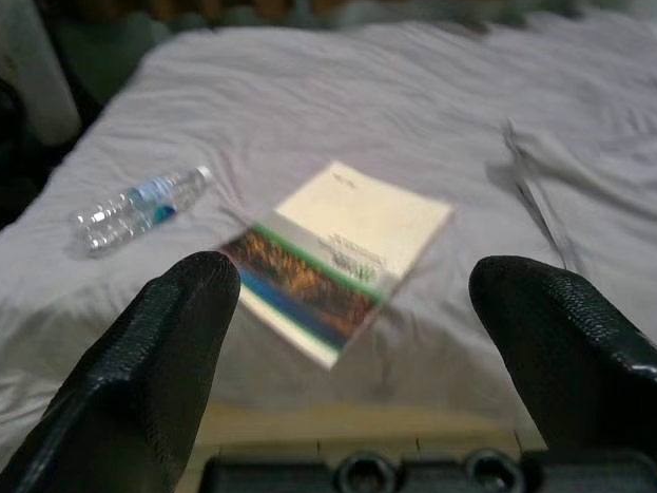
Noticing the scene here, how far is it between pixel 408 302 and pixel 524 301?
432 mm

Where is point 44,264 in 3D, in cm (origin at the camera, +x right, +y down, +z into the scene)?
(-36.0, 2.3, 54.4)

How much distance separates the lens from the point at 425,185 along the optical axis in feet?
2.127

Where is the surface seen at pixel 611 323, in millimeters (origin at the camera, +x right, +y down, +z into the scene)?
(43, 12, 65)

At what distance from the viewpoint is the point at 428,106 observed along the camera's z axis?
86.5cm

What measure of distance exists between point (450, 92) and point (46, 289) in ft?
2.658

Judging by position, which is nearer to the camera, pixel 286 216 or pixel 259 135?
pixel 286 216

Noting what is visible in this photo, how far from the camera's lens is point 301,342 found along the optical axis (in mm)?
458

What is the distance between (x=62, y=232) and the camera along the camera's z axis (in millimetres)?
587

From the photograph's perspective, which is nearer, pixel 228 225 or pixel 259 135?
pixel 228 225

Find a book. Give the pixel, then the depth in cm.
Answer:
(335, 256), 54.2 cm

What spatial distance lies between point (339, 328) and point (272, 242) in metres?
0.154

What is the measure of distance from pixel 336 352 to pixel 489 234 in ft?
0.859

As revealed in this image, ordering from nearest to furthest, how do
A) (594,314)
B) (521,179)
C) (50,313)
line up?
(594,314) < (50,313) < (521,179)

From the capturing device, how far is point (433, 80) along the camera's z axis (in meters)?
0.945

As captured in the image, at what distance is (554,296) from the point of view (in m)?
0.072

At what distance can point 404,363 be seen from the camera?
0.524 m

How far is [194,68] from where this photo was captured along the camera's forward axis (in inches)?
41.09
